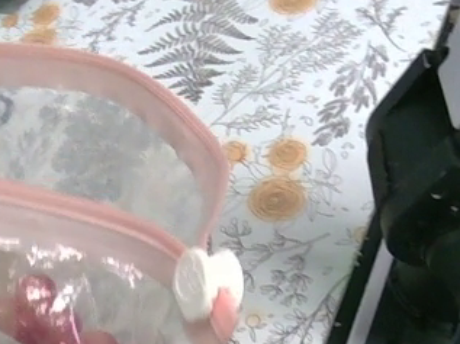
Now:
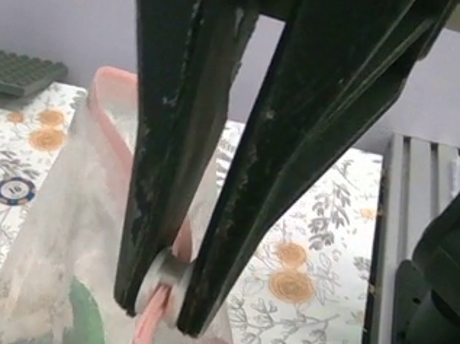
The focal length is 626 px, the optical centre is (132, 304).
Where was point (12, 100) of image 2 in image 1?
[8, 1]
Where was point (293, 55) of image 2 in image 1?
moved
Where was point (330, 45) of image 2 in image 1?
moved
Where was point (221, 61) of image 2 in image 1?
moved
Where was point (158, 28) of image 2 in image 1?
moved
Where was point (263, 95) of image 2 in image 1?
moved
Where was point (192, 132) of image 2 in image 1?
moved
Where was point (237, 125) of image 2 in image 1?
out of view
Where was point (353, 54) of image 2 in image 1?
moved
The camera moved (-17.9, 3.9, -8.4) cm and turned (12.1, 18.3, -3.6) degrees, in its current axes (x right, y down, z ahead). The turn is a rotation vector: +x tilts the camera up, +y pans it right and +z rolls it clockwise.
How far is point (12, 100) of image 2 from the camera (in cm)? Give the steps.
In image 1: (8, 1)
Lens distortion: small
Corrected for the turn = (8, 1) rotated by (-12.1, -18.3, 3.6) degrees = (-185, 114)
Shift in x = -185 − 12 = -197 px
Pixels from centre = -185 − 132 = -317 px
Depth = (focal length × move right − pixels from centre × move ahead) / shift = (626 × (-17.9) − (-317) × (-8.4)) / (-197) = (-11205.4 − 2662.8) / (-197) = -13868.2 / (-197) = 70.4 cm
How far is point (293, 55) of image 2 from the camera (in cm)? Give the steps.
In image 1: it moved, so can't triangulate
Estimated depth ≈ 9.7 cm
